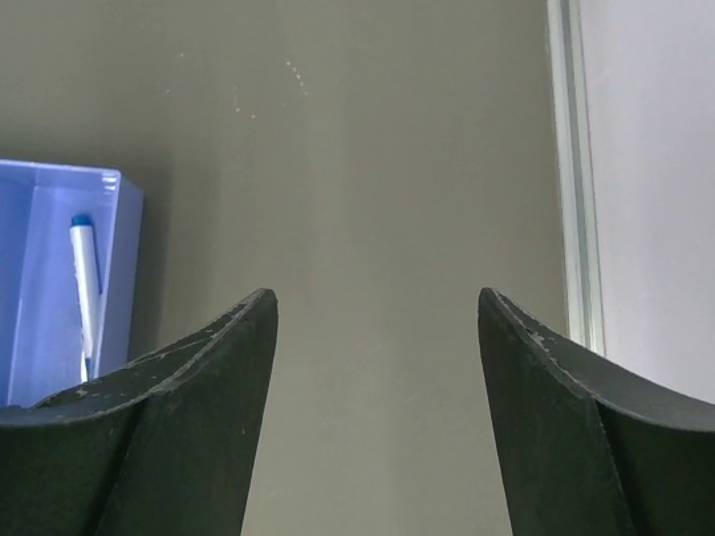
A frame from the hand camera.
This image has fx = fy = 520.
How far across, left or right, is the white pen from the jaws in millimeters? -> 200 millimetres left
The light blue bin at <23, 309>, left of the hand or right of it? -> left
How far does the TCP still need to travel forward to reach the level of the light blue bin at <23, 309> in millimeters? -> ~97 millimetres
